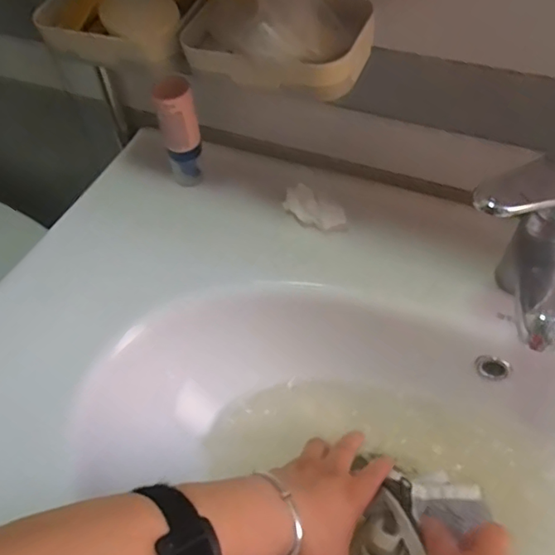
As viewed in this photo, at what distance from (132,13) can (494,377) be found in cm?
41.1

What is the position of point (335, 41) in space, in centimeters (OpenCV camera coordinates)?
(3.9, -15.8, 36.7)

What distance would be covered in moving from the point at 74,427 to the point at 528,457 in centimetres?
38.4

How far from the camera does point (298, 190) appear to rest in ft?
1.659

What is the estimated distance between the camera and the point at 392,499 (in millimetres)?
426

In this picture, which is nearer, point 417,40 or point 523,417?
point 417,40

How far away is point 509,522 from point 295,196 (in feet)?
1.103

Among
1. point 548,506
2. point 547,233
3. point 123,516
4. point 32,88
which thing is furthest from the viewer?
point 32,88

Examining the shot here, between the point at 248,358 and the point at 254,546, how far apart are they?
0.657 ft

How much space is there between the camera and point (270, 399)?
517mm

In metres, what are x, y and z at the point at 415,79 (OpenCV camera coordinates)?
(0.111, -0.159, 0.439)

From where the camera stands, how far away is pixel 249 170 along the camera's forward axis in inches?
21.69

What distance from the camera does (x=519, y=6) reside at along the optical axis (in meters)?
0.377

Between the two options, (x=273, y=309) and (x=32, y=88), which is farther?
(x=32, y=88)

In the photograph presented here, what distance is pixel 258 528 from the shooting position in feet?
1.073

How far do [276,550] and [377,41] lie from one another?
36.4 cm

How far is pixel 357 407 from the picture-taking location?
1.643ft

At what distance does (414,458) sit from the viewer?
0.486 m

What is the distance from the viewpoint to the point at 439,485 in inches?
17.75

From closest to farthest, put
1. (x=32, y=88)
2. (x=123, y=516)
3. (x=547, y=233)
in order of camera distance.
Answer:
(x=123, y=516) → (x=547, y=233) → (x=32, y=88)

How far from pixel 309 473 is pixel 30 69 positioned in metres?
0.598

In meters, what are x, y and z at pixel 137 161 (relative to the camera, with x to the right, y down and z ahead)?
(-0.148, -0.122, 0.575)

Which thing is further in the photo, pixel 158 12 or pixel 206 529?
pixel 158 12
